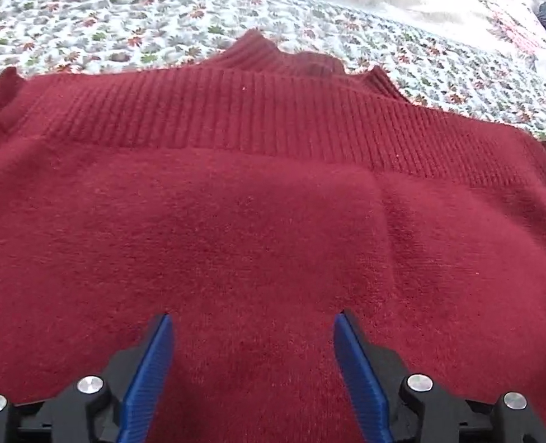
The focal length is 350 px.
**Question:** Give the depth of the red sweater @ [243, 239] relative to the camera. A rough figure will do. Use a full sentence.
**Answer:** Looking through the camera, the red sweater @ [243, 239] is about 16 centimeters away.

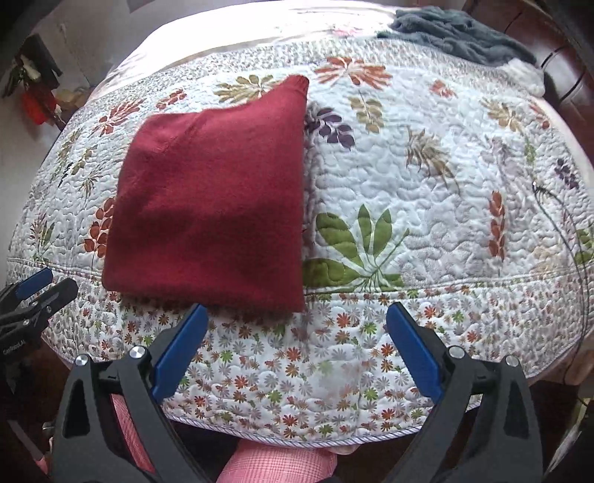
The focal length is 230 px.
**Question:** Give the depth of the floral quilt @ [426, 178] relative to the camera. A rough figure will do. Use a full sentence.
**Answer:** Looking through the camera, the floral quilt @ [426, 178] is about 20 centimeters away.

